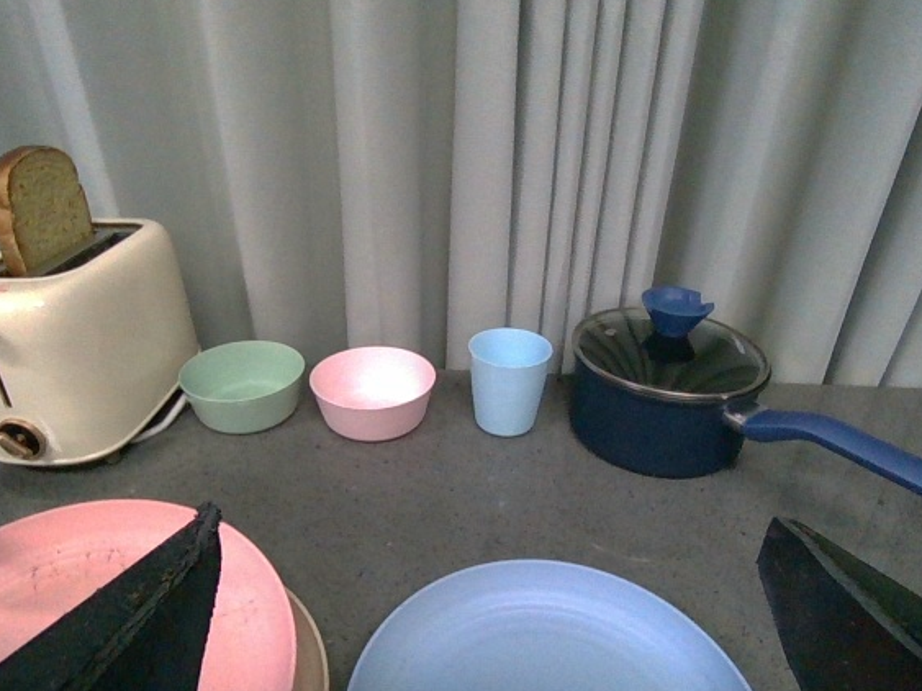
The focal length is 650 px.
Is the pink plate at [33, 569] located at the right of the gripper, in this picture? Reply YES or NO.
NO
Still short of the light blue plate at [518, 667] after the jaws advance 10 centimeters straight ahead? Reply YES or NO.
YES
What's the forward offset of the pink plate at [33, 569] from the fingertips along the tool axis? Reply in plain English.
For the fingertips to be even with the pink plate at [33, 569], the arm must advance 21.2 centimeters.
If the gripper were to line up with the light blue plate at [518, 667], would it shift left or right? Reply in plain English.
Aligning the TCP with the light blue plate at [518, 667] requires a shift to the right.
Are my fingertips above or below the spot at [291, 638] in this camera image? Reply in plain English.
The fingertips appear above the spot at [291, 638] in the camera image.
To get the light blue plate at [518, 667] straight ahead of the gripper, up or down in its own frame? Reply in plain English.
To aim directly at the light blue plate at [518, 667], the end effector must shift, in its own frame, down.
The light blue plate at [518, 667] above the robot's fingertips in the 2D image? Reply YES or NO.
NO.
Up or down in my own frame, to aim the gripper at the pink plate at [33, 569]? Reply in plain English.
In gripper coordinates, the vertical direction toward the pink plate at [33, 569] is down.
